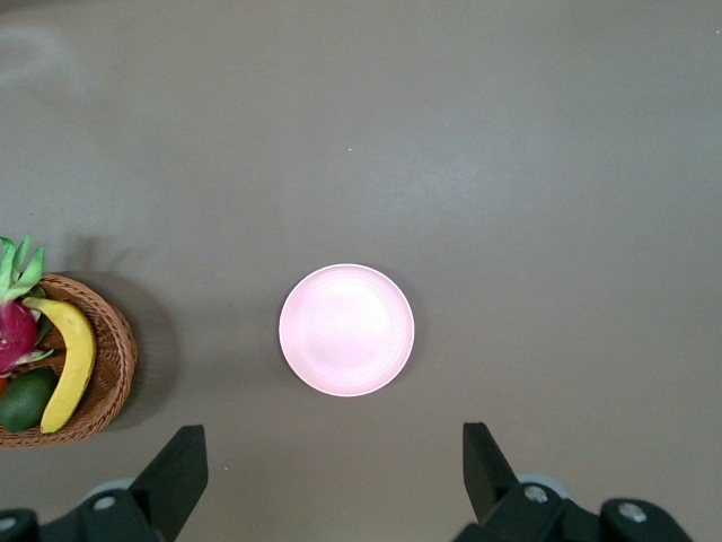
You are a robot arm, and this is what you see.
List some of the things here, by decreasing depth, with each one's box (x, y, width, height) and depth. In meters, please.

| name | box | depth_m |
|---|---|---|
| pink plate | [280, 264, 134, 132] | 0.657 |
| brown wicker basket | [0, 274, 137, 173] | 0.655 |
| yellow banana | [23, 297, 74, 137] | 0.609 |
| green avocado | [0, 367, 58, 65] | 0.604 |

